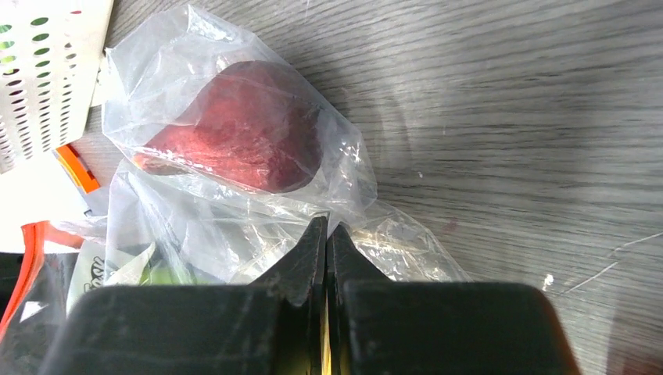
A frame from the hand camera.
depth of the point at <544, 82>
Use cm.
8.3 centimetres.
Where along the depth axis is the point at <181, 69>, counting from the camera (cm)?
12.9 centimetres.
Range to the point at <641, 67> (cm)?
7.1 centimetres.
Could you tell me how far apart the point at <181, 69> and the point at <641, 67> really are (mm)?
138 millimetres.
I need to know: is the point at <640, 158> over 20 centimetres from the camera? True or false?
False.
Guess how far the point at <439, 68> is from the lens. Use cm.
9.8 centimetres.
